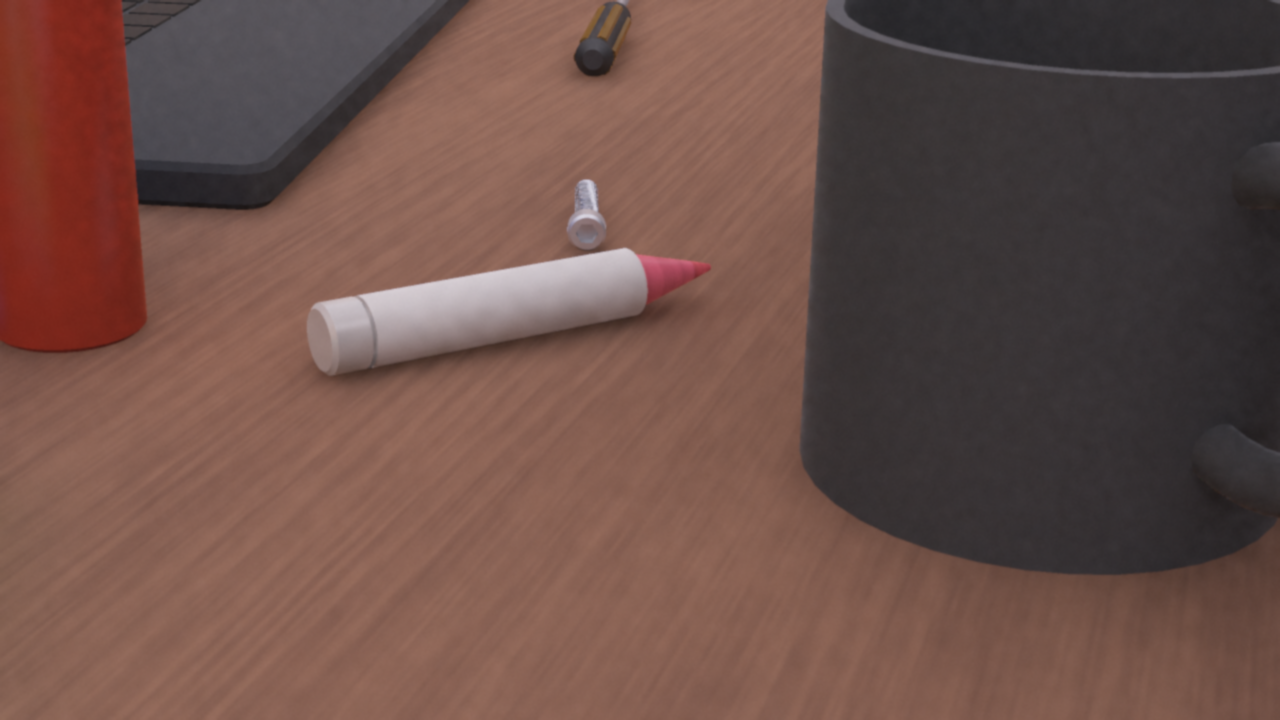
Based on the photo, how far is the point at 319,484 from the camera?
0.331 m

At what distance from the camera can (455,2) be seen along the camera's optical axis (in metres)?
0.699

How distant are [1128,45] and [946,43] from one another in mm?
34

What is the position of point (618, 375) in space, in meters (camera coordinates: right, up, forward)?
(-0.004, -0.003, 0.381)

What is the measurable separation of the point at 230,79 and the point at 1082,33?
0.288 m

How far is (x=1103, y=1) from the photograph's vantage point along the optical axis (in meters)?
0.354

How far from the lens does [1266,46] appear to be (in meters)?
0.335

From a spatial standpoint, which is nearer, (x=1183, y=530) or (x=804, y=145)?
(x=1183, y=530)

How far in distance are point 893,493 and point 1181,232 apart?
0.065 m

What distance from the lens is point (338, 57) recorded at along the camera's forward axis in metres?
0.587

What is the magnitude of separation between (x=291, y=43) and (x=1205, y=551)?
0.383 metres

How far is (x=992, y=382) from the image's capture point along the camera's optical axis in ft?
0.976

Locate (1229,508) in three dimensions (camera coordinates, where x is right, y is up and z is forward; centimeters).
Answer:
(9.7, -2.5, 30.9)

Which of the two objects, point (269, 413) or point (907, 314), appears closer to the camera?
point (907, 314)

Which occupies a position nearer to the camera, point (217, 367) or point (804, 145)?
point (217, 367)

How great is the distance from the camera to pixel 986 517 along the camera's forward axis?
0.306 m

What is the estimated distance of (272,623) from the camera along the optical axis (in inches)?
11.26
